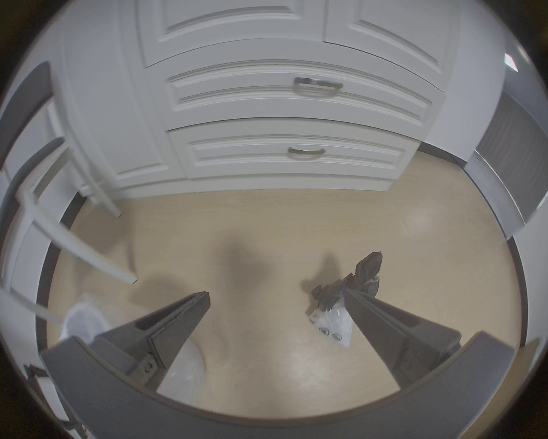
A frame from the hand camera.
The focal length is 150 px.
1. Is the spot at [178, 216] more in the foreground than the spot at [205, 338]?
No
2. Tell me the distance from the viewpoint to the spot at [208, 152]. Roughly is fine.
40 centimetres
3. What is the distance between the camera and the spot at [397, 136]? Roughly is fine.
33 centimetres
